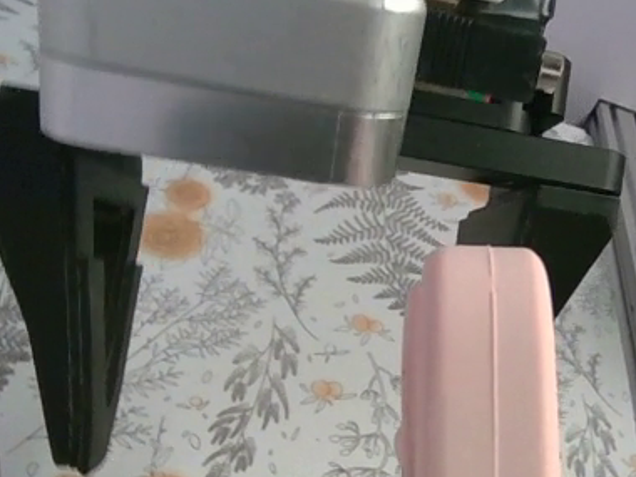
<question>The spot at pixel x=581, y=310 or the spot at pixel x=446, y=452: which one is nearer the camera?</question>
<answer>the spot at pixel x=446, y=452</answer>
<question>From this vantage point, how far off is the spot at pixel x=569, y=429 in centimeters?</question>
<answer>about 42.7 centimeters</answer>
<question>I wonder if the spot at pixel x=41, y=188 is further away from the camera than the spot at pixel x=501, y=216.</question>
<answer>no</answer>
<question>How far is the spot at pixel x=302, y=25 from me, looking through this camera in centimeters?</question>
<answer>about 8.6 centimeters</answer>
